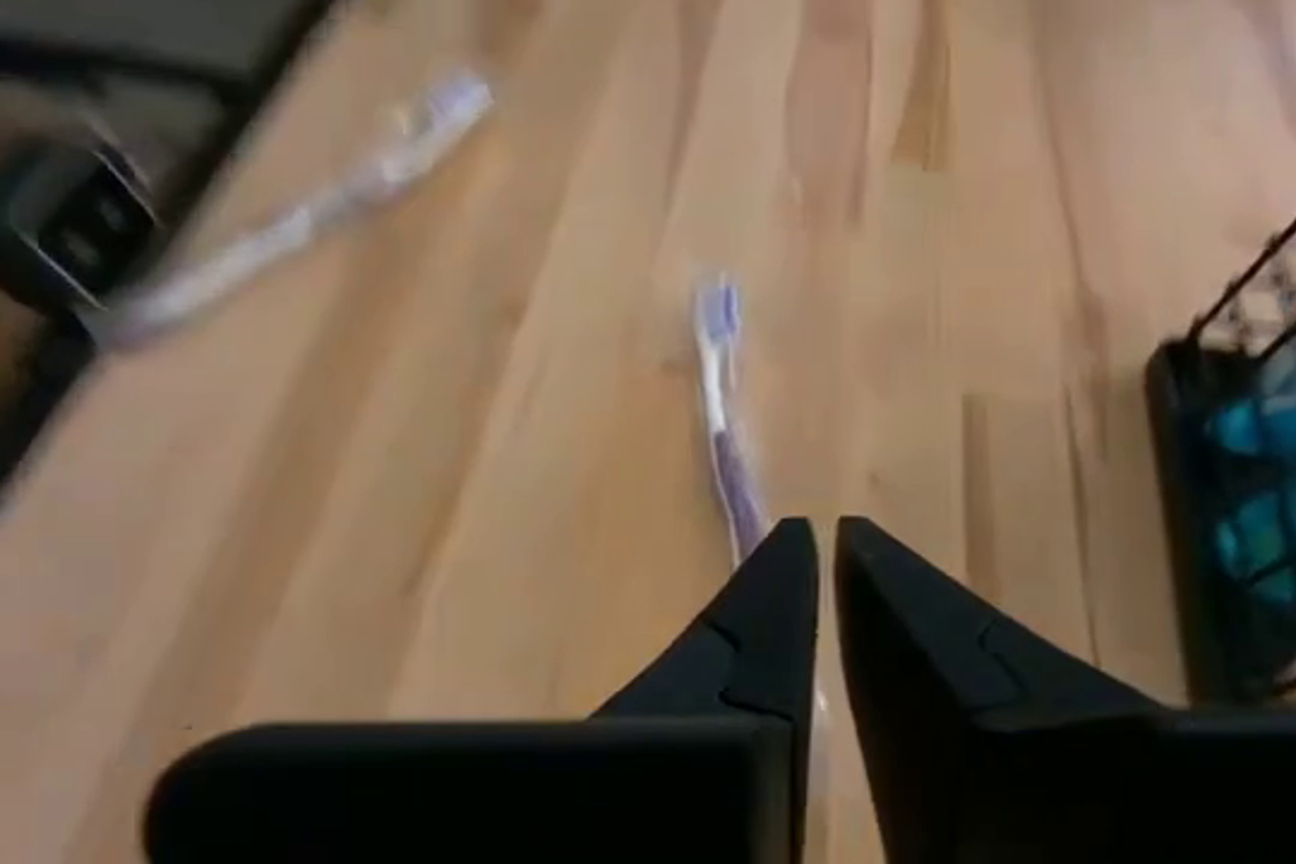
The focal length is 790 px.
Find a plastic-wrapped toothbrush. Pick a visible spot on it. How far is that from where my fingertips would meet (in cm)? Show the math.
Where the fingertips would meet: at (839, 558), depth: about 10.9 cm
Plastic-wrapped toothbrush: at (162, 303), depth: about 28.9 cm
Ahead = object depth - fingertip depth = 28.9 - 10.9 = 18.0 cm
Right of the fingertips: about -23.5 cm
Down from the fingertips: about -6.4 cm
Total distance = sqrt(ahead^2 + right^2 + down^2) = sqrt(18.0^2 + (-23.5)^2 + (-6.4)^2) = 30.3 cm
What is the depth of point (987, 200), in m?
0.38
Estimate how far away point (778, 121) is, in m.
0.39
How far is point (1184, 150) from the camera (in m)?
0.42
